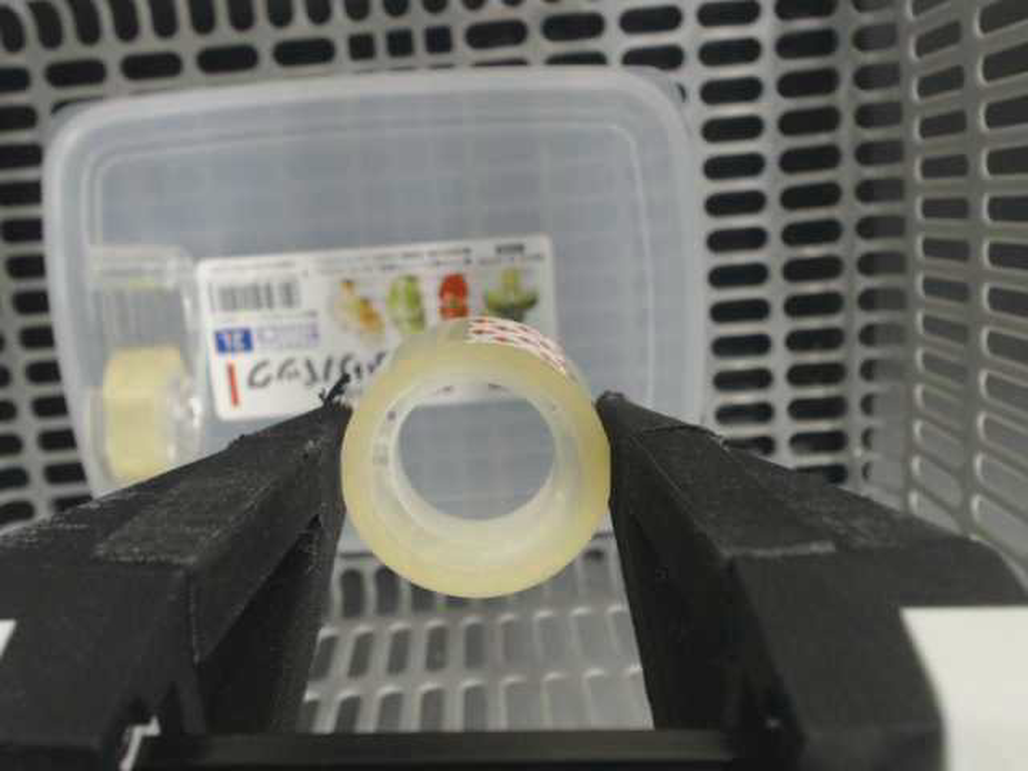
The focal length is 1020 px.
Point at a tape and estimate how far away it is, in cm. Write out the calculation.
Location: (145, 378)
Opposite edges: (103, 415), (175, 415)
Span in pixels = 175 - 103 = 72 px
Real span ≈ 2.1 cm
Distance from the camera = focal length · real span / span in pixels = 1020 · 2.1 / 72 = 29.8 cm
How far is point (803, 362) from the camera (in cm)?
41.2
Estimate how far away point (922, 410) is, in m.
0.387
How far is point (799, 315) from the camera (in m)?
0.408
